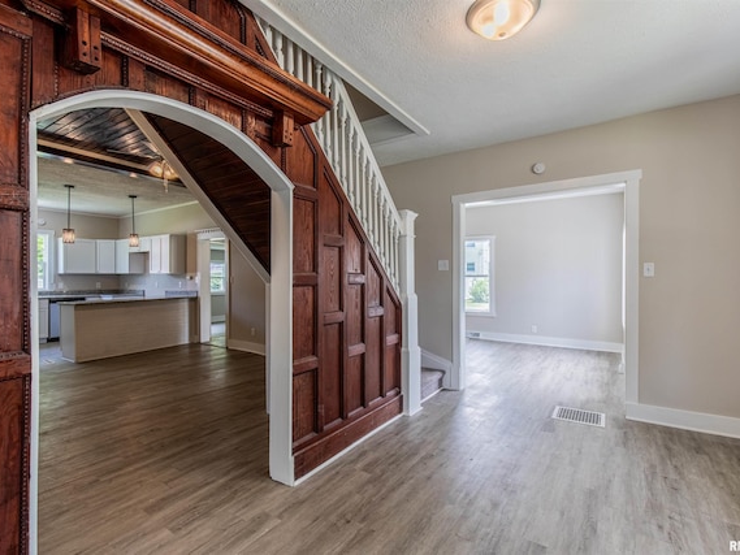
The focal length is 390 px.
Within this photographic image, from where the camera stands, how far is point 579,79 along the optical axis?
277 cm

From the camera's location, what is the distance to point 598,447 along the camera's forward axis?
2874 millimetres

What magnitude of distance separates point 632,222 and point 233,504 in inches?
146

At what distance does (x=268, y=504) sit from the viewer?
6.91 ft

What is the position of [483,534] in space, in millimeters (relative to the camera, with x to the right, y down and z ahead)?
(548, 1255, 1915)

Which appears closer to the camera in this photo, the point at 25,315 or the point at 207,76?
the point at 25,315

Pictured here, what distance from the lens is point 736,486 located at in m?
2.36

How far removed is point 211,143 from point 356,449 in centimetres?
232

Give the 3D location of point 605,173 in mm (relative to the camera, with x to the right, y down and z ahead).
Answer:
(2079, -921, 3525)

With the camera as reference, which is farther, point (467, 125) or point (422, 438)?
point (467, 125)

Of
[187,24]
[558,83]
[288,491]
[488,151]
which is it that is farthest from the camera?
[488,151]

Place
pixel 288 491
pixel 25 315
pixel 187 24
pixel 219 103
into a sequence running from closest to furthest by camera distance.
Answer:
pixel 25 315, pixel 187 24, pixel 219 103, pixel 288 491

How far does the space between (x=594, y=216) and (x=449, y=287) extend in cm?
342

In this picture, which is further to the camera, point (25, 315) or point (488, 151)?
point (488, 151)

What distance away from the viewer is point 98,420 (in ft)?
10.6

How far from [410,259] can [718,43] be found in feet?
7.84

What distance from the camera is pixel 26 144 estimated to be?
4.03 feet

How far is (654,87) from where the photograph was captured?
290cm

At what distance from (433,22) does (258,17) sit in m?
0.96

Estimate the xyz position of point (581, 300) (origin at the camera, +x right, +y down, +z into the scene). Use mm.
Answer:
(3366, 375, 6322)

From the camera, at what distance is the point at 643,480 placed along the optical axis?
243 cm

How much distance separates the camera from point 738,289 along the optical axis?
3101 mm

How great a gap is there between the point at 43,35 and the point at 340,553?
92.6 inches
